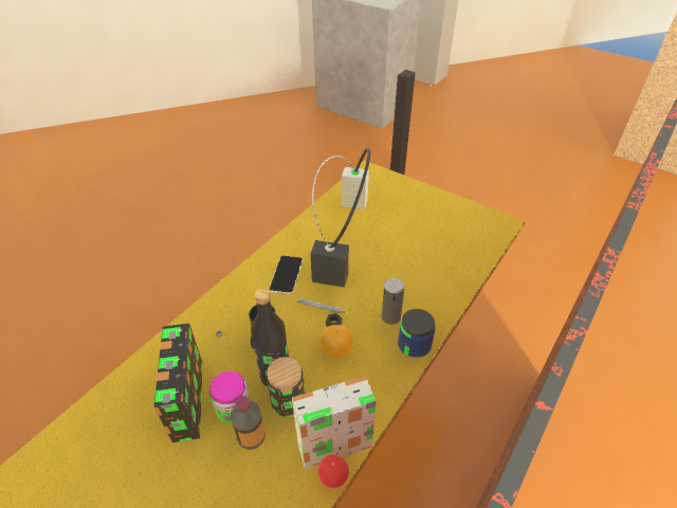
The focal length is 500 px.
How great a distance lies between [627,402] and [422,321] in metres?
1.282

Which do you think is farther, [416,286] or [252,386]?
[416,286]

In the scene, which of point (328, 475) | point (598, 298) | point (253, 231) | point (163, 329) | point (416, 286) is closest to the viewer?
point (598, 298)

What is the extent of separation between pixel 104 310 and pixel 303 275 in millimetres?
1330

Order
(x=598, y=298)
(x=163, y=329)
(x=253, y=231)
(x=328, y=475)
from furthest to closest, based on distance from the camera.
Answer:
(x=253, y=231)
(x=163, y=329)
(x=328, y=475)
(x=598, y=298)

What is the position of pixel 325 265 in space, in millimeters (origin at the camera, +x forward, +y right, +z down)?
(1398, -37, 31)

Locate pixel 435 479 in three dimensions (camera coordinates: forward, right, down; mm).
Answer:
(1773, 344, 802)

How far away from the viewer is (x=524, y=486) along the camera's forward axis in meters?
1.756

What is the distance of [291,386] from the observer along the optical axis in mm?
1075

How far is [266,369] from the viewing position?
1.159 metres

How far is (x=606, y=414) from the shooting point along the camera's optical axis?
1.951 metres

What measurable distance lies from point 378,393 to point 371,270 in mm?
412

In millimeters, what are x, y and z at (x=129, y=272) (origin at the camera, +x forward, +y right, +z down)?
(2520, -1055, 94)

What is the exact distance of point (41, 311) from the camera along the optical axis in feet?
7.673

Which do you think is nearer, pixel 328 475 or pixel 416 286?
pixel 328 475

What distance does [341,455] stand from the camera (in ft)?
3.539

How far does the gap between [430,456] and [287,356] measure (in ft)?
3.128

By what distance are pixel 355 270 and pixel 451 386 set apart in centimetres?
84.2

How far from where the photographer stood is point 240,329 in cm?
133.8

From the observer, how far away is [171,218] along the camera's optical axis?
282.6 cm

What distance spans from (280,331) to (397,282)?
0.348 meters

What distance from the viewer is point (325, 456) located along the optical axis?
105.7 centimetres
